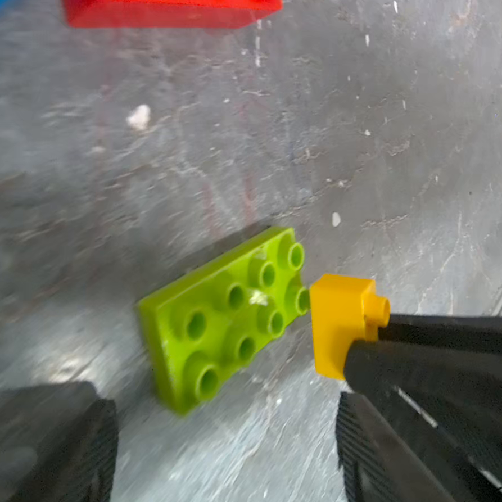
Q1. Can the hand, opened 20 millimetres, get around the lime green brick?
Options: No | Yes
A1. No

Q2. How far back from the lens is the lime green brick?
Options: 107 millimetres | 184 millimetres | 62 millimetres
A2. 107 millimetres

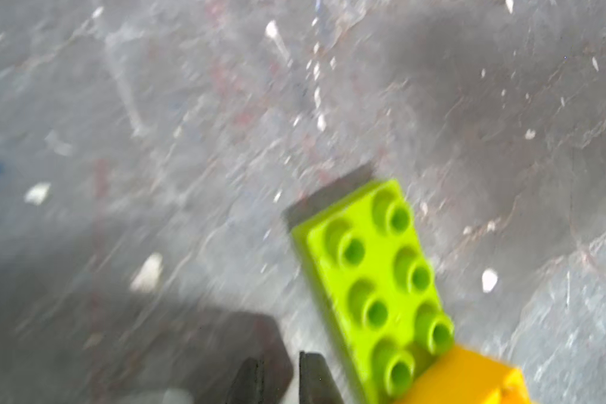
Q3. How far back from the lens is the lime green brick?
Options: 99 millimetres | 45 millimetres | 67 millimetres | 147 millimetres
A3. 99 millimetres

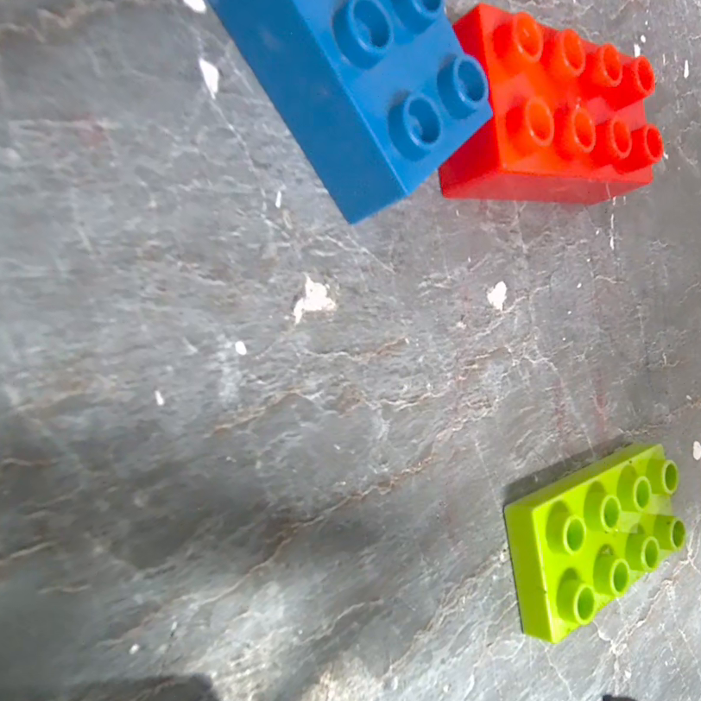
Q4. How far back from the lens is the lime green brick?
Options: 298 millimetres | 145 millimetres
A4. 145 millimetres

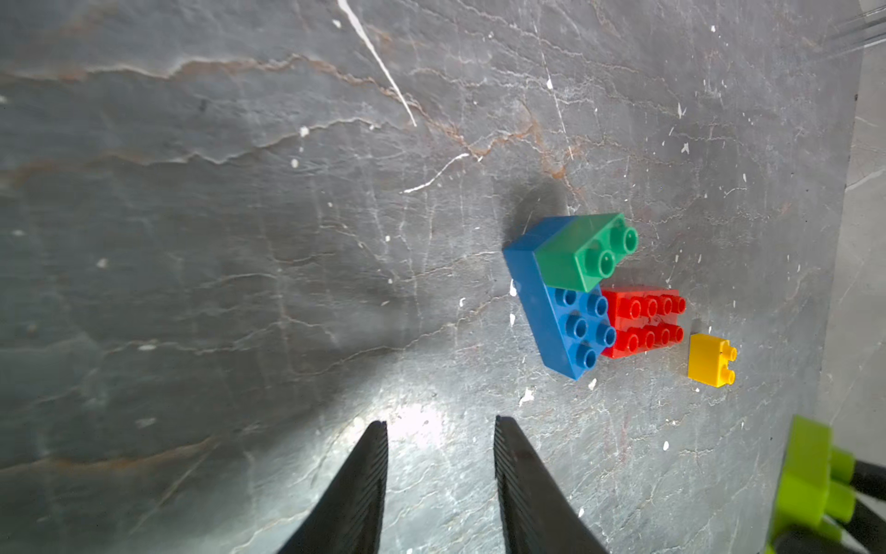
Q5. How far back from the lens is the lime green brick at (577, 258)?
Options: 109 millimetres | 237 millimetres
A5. 109 millimetres

